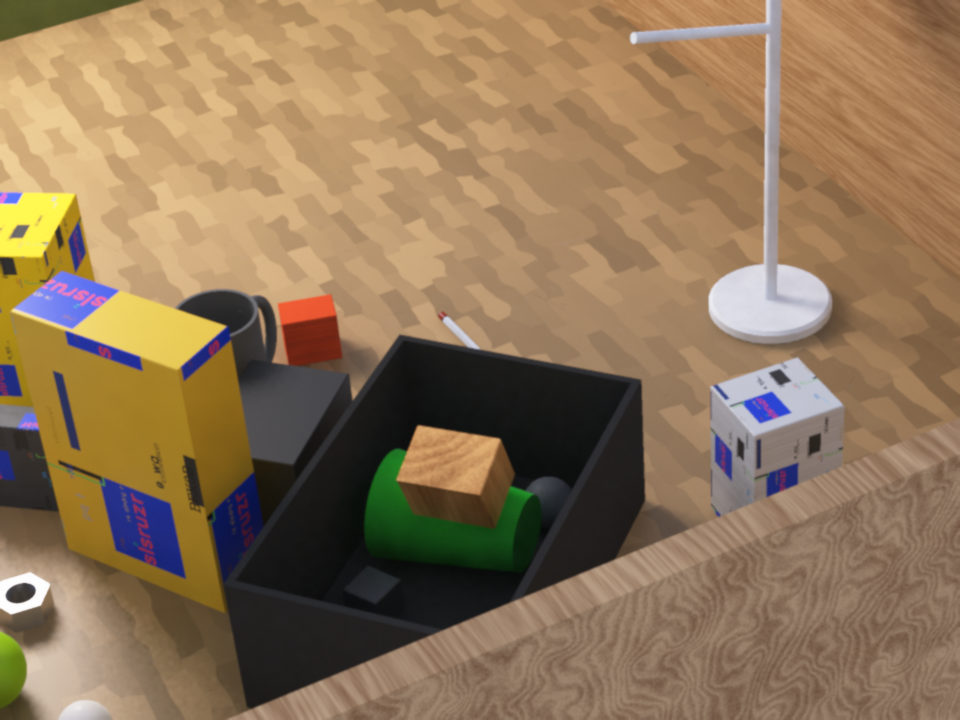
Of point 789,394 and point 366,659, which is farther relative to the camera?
point 789,394

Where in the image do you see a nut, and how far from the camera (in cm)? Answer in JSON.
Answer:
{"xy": [28, 610], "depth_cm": 161.0}

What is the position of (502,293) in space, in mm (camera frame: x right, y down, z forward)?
(20, -60, 1926)

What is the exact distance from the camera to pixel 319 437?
1.665 metres

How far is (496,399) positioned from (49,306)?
0.354 m

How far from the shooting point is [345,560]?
1646mm

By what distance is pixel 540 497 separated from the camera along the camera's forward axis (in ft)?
5.385

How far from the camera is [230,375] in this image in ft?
5.039

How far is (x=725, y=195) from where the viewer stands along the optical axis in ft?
6.655

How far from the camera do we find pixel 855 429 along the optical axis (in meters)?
1.739

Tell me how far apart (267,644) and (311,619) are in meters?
0.052

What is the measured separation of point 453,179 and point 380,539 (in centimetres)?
57.5

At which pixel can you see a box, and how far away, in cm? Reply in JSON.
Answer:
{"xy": [771, 434], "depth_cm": 155.7}

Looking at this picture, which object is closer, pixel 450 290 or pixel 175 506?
pixel 175 506

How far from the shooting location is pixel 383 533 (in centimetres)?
159.9

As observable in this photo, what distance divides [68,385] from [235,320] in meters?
0.240

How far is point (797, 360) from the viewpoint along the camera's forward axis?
1.618 meters

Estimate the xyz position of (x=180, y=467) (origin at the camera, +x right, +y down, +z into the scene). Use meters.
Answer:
(-0.215, 0.077, 1.542)

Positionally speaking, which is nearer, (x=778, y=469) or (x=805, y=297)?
(x=778, y=469)
